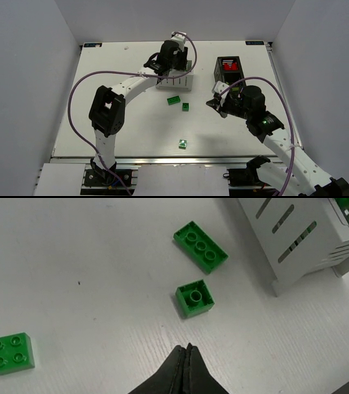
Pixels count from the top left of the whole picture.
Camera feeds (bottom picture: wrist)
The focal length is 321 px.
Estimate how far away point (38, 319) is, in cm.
32.6
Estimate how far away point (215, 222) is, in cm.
41.4
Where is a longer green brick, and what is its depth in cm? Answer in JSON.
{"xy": [201, 248], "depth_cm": 39.2}
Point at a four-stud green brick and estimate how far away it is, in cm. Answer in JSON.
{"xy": [11, 352], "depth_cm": 29.4}
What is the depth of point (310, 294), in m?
0.41
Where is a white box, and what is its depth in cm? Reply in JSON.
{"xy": [265, 207], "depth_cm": 36.9}
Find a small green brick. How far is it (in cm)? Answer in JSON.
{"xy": [195, 297], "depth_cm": 36.4}
